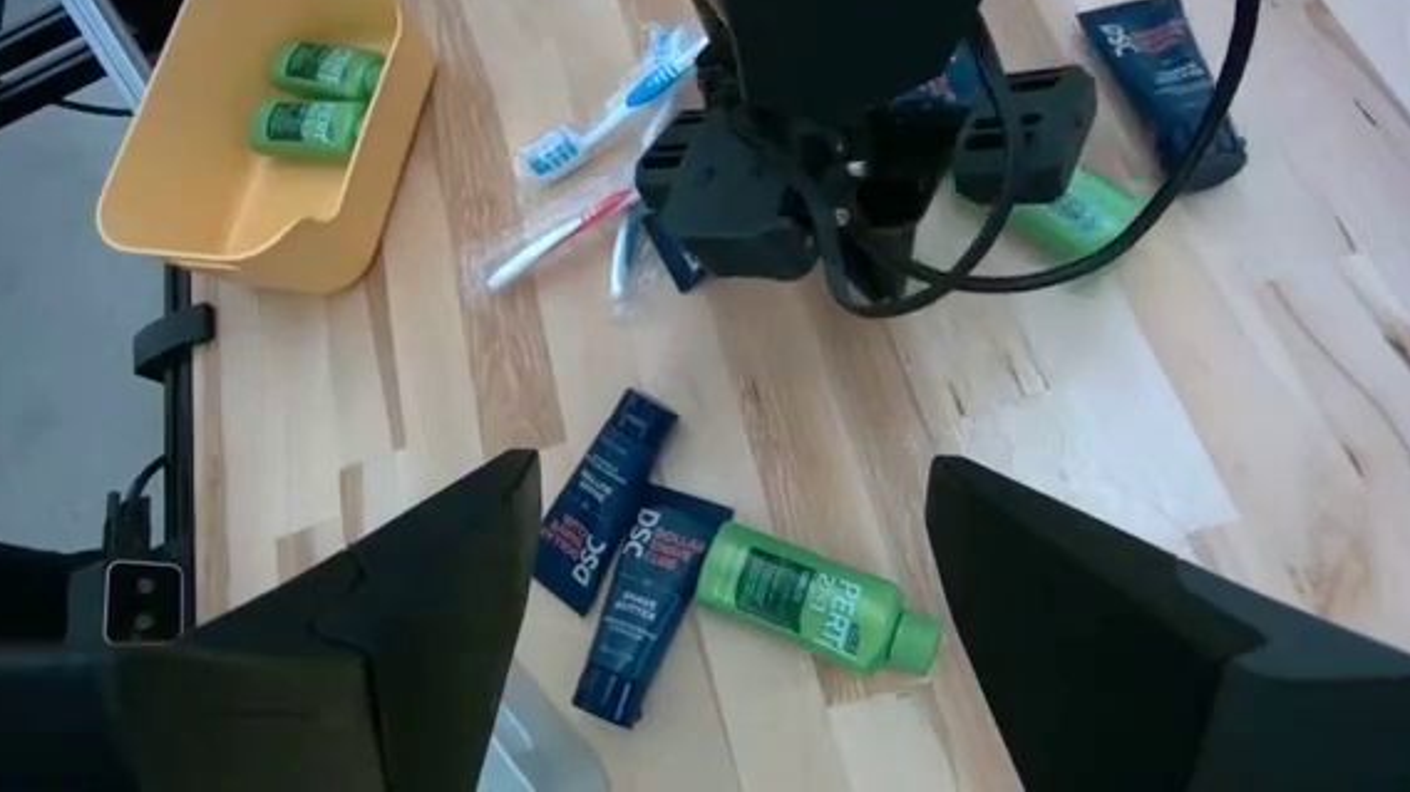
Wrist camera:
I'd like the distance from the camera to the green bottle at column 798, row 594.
0.323 m
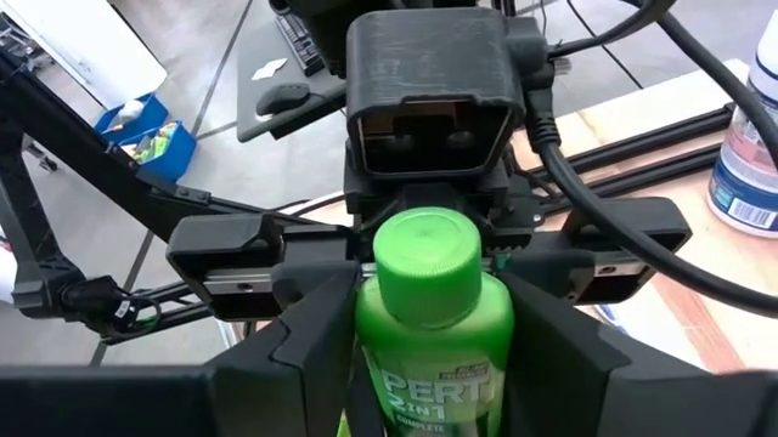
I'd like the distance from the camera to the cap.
0.080 m
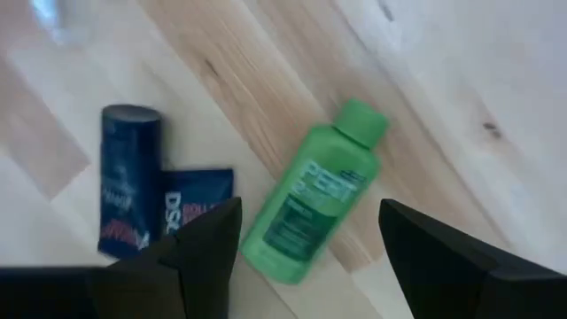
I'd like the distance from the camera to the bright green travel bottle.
0.133 m
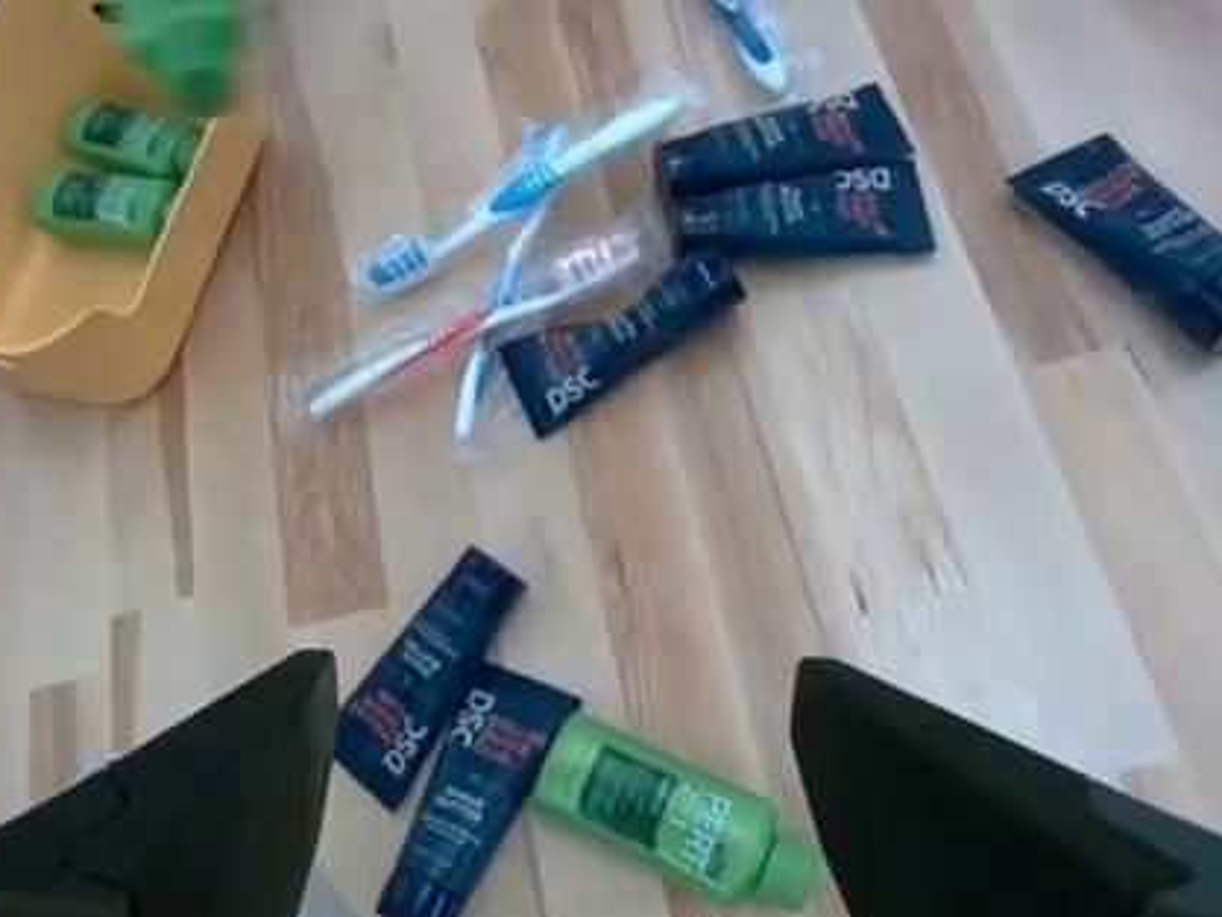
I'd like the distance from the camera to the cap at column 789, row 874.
0.309 m
